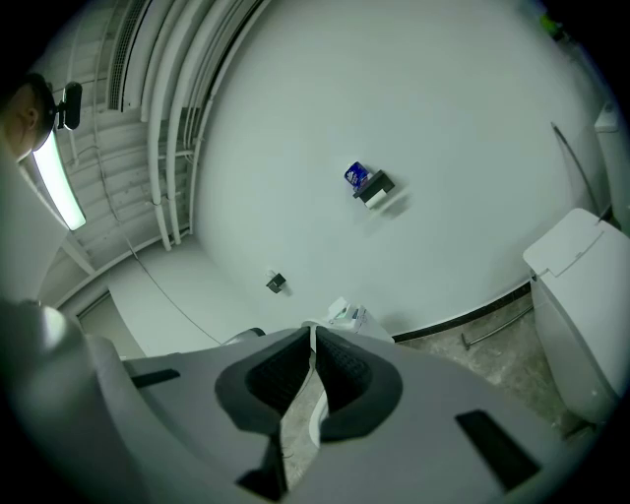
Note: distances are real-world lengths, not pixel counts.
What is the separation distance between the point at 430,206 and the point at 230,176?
1.411 m

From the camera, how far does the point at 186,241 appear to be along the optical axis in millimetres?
1938

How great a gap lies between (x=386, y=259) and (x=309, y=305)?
855 millimetres

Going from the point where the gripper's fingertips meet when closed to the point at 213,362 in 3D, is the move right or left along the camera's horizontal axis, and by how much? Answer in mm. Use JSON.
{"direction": "left", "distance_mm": 41}

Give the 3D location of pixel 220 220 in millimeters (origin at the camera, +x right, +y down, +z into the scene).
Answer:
(-1017, -348, 1441)

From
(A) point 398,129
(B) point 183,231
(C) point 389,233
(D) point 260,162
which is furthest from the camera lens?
(B) point 183,231

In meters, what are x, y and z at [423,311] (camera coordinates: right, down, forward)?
(0.724, 0.390, 0.828)

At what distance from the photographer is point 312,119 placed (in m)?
0.625

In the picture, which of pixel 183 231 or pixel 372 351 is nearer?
pixel 372 351

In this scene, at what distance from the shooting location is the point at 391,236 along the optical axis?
740 millimetres

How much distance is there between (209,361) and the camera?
0.174 ft

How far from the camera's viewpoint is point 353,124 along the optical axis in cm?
56.1

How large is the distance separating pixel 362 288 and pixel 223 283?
201.1 cm

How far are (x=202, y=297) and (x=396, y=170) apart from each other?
2.471 metres

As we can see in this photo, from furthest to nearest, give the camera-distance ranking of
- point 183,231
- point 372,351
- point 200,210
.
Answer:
point 183,231 → point 200,210 → point 372,351

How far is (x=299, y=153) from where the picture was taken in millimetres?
750

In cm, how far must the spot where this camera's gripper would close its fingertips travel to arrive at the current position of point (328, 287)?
105.8

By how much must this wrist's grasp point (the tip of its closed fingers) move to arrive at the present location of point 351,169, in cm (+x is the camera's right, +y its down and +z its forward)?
(16.9, -42.0, 49.1)

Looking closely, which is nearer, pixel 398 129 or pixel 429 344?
pixel 398 129

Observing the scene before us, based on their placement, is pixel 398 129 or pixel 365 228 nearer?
pixel 398 129

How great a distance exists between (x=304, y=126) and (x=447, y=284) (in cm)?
119.4

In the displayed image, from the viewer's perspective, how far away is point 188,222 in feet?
5.994

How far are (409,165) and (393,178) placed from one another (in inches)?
3.79

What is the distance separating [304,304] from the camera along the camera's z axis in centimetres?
139.6

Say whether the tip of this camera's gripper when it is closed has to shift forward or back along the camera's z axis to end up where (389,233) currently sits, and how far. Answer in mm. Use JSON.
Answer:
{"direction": "forward", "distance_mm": 631}

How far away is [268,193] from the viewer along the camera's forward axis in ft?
3.226

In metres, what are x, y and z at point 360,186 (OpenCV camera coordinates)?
(0.204, -0.298, 0.618)
